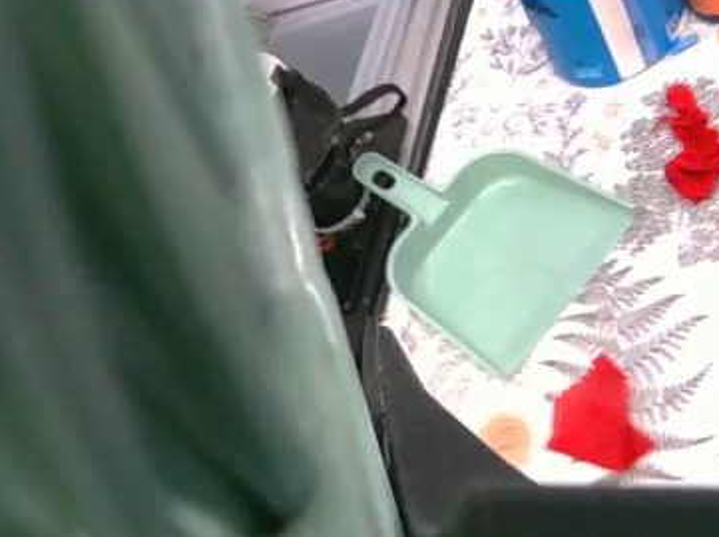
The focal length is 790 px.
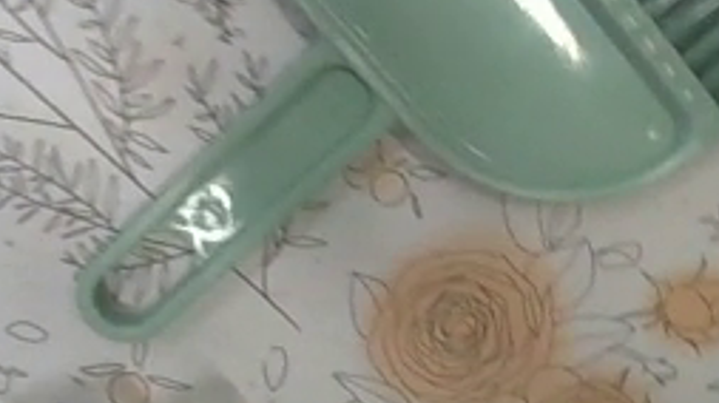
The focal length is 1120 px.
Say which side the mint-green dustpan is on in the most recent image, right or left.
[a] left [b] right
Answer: b
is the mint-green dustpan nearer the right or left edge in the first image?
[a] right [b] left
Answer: a
